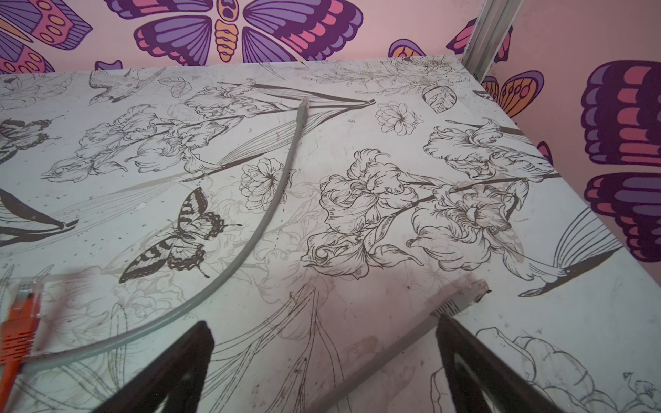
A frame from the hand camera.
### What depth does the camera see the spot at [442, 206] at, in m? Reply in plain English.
The distance between the lens and the spot at [442, 206] is 0.212 m.

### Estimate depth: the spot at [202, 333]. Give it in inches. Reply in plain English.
From the viewpoint of this photo, the spot at [202, 333] is 3.5 in away.

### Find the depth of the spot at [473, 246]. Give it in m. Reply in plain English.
The camera sees the spot at [473, 246] at a depth of 0.189 m.

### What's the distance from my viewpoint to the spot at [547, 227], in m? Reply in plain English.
In camera coordinates, the spot at [547, 227] has a depth of 0.198 m.

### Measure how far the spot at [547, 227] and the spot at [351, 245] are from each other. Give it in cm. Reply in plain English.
distance from the spot at [547, 227] to the spot at [351, 245] is roughly 16.9 cm

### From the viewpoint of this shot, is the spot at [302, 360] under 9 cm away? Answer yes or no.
no

